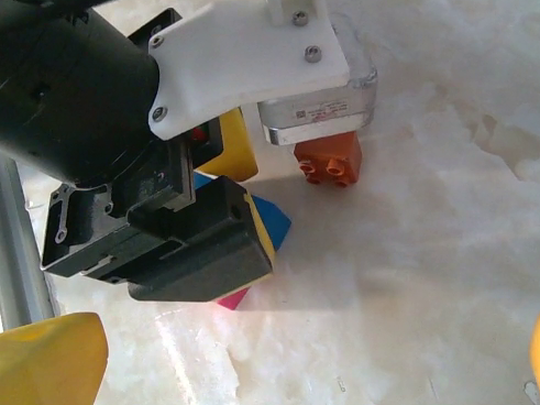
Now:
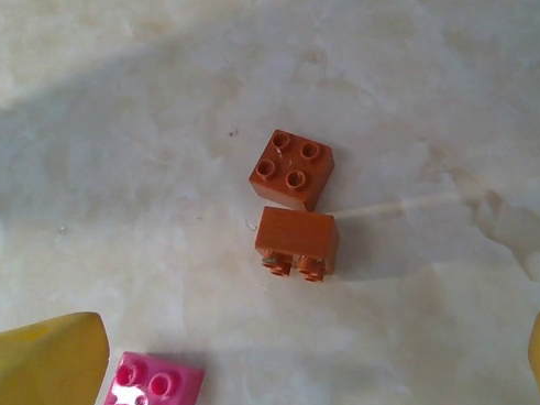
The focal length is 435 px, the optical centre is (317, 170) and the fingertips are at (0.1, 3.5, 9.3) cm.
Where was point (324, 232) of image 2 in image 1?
[348, 140]
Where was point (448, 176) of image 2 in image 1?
[451, 107]
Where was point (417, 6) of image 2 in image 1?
out of view
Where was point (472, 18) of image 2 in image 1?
out of view
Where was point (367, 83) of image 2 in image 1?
[385, 41]
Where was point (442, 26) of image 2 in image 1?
out of view
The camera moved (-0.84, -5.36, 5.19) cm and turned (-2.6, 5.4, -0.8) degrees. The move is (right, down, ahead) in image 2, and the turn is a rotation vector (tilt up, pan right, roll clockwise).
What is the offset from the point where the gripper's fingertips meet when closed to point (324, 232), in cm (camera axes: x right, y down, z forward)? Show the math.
Same point in image 1: (348, 140)
Lens distortion: small
Without the rotation = (348, 140) rotated by (2.6, -5.4, 0.8) degrees = (308, 120)
Parallax in y = 120 - 232 = -112 px
Pixels from centre = 120 - 170 = -50 px
Depth = (focal length * move down - pixels from centre * move ahead) / parallax = (435 * (-5.36) - (-50) * 5.19) / (-112) = (-2331.6 - (-259.5)) / (-112) = -2072.1 / (-112) = 18.5 cm
Right of the camera = (x - centre x) * depth / focal length = (324 - 317) * 18.5 / 435 = 0.3 cm
Down from the camera = (y - centre y) * depth / focal length = (232 - 170) * 18.5 / 435 = 2.6 cm
From the fingertips = (right, down, depth) - fingertips = (0.3, 2.6, 18.5) - (0.1, 3.5, 9.3) = (0.2, -0.9, 9.2) cm
Between the fingers? no
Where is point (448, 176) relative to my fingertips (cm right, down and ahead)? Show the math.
Same point in image 1: (451, 107)
Lens distortion: small
Without the rotation = (451, 107) rotated by (2.6, -5.4, 0.8) degrees = (409, 90)
Parallax in y = 90 - 176 = -86 px
Pixels from centre = 90 - 170 = -80 px
Depth = (focal length * move down - pixels from centre * move ahead) / parallax = (435 * (-5.36) - (-80) * 5.19) / (-86) = (-2331.6 - (-415.2)) / (-86) = -1916.4 / (-86) = 22.3 cm
Right of the camera = (x - centre x) * depth / focal length = (448 - 317) * 22.3 / 435 = 6.7 cm
Down from the camera = (y - centre y) * depth / focal length = (176 - 170) * 22.3 / 435 = 0.3 cm
From the fingertips = (right, down, depth) - fingertips = (6.7, 0.3, 22.3) - (0.1, 3.5, 9.3) = (6.6, -3.2, 13.0) cm
Between the fingers? no
